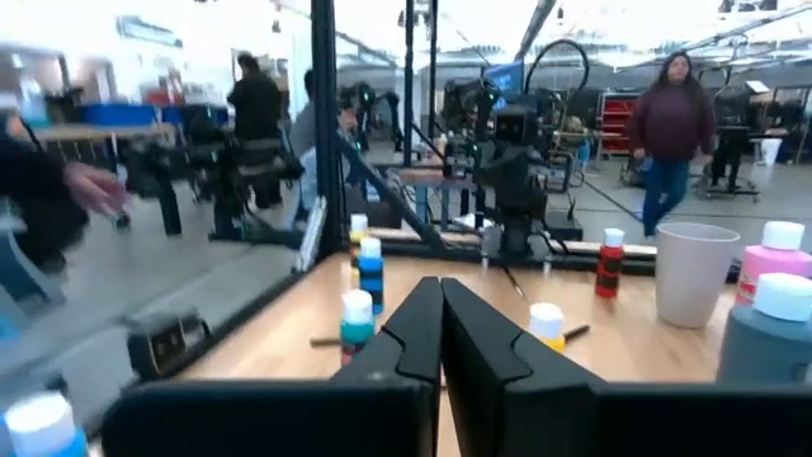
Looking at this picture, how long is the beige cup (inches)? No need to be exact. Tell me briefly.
The longest side of the beige cup is approximately 5 in.
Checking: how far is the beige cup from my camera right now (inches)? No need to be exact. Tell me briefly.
The depth of the beige cup is 19 in.
